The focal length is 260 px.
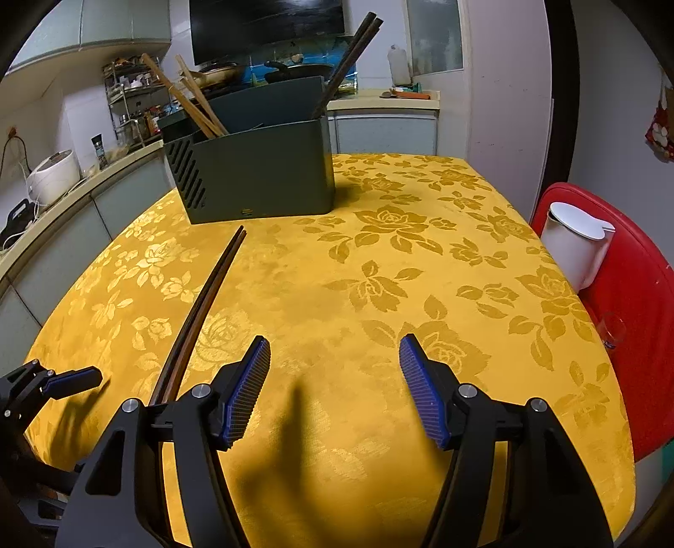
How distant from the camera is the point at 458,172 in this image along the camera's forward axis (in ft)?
1.304

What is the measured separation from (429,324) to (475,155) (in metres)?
0.690

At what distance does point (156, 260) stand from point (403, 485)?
333mm

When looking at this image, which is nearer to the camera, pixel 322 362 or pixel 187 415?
pixel 187 415

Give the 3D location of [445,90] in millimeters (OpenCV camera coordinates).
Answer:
(377, -632, 656)

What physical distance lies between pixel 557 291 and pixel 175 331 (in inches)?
13.26

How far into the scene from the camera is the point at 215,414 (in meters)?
0.068

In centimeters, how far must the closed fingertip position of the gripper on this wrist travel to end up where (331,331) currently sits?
4.3

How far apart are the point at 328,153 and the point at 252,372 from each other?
268 mm

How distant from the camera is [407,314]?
0.581ft

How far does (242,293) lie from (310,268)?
0.206 ft

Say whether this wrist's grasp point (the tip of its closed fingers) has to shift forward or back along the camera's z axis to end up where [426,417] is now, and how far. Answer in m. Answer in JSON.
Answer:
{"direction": "back", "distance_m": 0.052}

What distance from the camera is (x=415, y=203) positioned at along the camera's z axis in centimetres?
30.6

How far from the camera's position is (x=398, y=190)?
1.110 ft

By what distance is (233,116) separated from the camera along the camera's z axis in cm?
26.0

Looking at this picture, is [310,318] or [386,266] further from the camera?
[386,266]

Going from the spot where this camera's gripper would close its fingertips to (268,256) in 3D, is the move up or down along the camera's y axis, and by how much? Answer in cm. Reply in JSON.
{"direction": "up", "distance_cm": 5.6}

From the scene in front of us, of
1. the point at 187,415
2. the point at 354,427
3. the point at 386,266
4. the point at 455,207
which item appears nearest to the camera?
the point at 187,415

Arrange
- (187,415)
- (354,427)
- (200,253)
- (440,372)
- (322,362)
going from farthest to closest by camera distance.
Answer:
(200,253)
(322,362)
(354,427)
(440,372)
(187,415)

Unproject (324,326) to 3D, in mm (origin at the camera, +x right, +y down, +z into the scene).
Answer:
(-7, 34, 176)

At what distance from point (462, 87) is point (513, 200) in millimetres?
405

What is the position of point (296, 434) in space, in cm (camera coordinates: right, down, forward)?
(-2.1, 8.5, 12.0)

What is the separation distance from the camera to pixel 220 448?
0.199 ft

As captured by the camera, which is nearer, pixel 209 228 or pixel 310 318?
pixel 310 318

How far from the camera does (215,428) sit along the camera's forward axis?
0.062 metres

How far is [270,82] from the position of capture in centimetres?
88.9

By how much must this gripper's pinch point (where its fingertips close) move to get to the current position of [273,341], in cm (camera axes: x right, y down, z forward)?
(-4.3, 0.7, 4.1)
